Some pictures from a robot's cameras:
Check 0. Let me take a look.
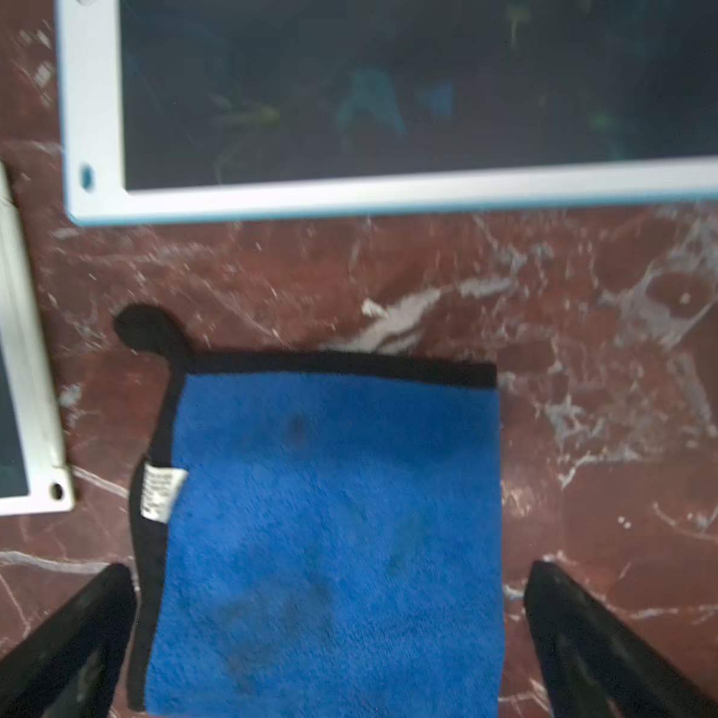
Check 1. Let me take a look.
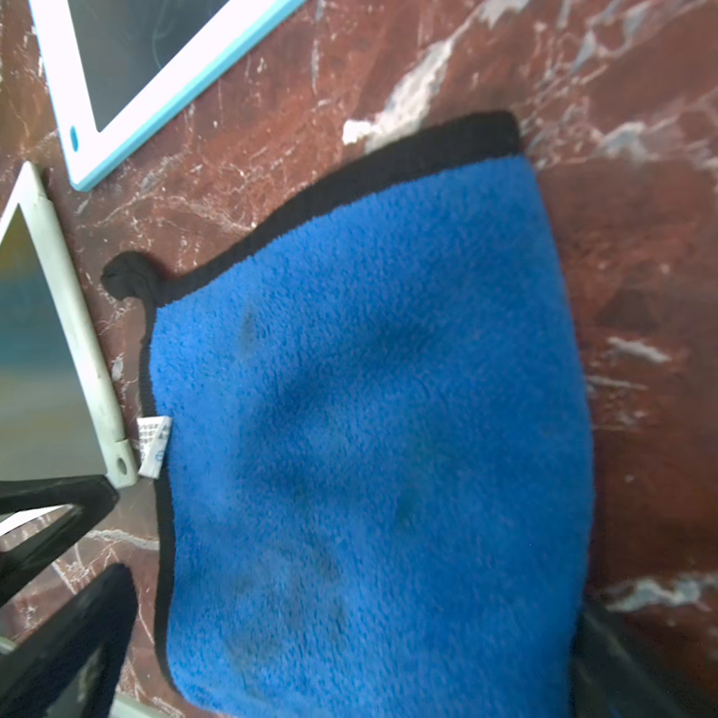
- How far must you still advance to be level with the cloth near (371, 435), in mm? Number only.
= 20
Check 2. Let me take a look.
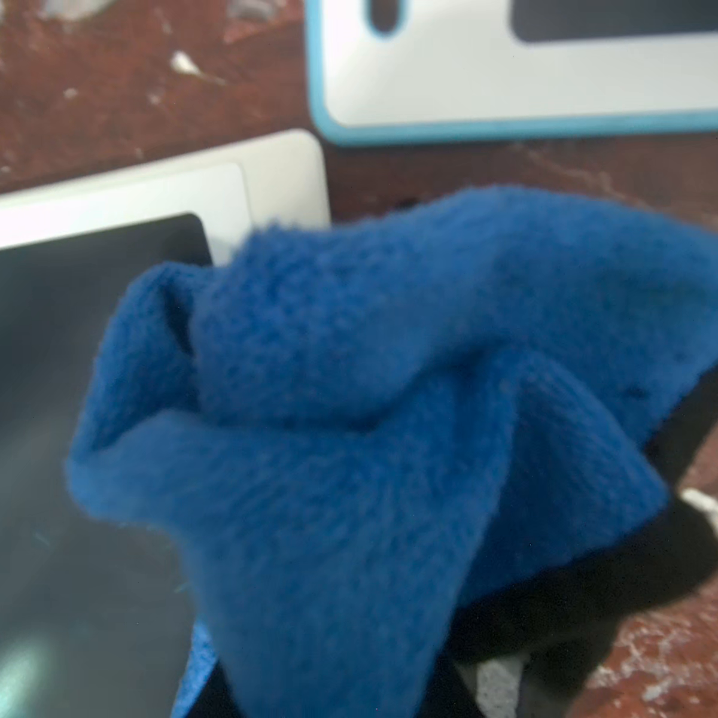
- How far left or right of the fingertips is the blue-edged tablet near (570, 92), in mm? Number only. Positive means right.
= +36
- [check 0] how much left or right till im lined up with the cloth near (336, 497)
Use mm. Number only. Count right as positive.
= +2
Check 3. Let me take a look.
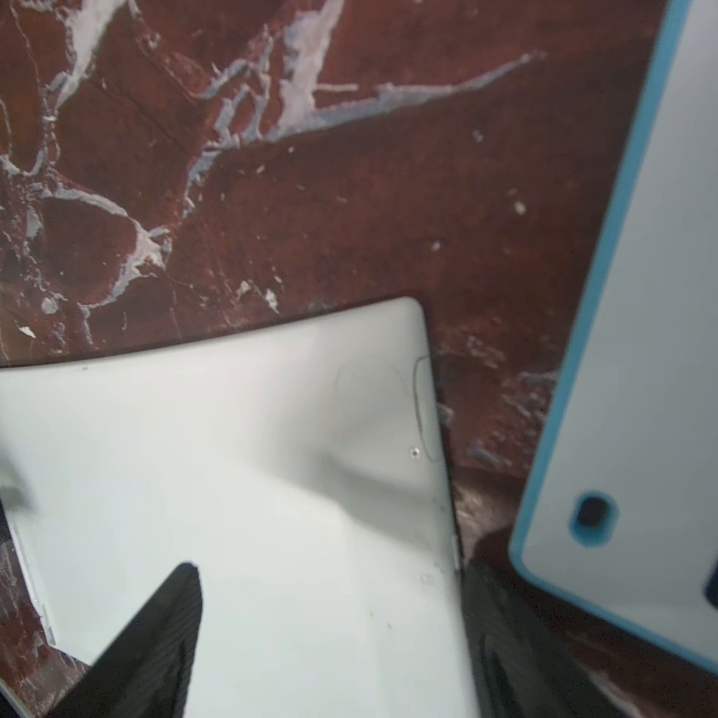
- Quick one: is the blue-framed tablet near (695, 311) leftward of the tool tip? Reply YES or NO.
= NO
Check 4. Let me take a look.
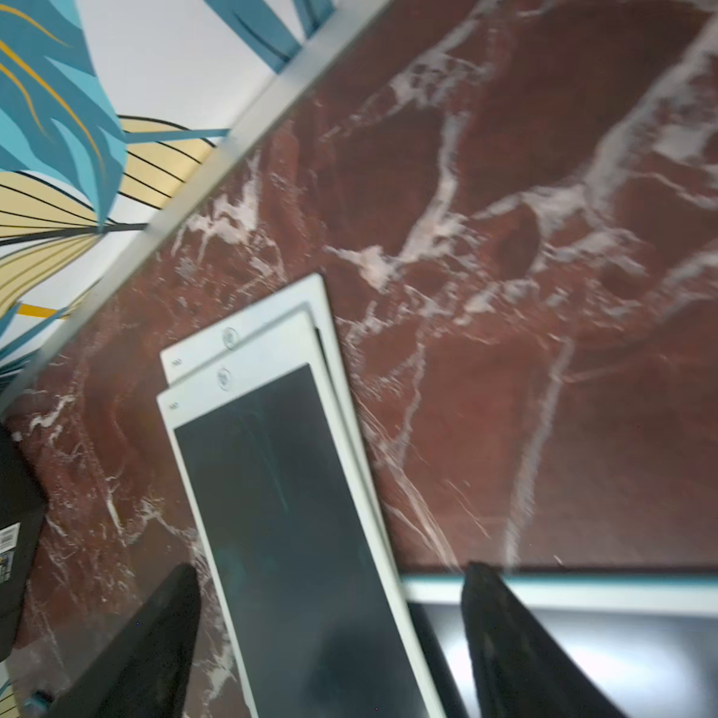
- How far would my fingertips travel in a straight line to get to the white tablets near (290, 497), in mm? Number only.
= 162
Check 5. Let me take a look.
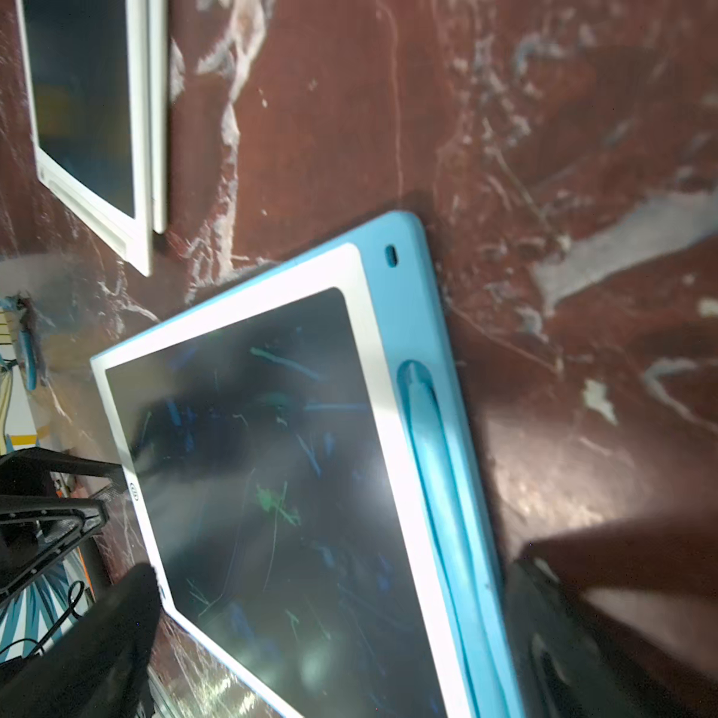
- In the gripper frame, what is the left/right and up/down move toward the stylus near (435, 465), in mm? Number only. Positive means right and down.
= +26, -20
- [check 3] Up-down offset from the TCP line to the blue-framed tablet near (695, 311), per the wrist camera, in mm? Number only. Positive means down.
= -65
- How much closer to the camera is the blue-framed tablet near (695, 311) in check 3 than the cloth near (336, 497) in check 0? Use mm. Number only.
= 97
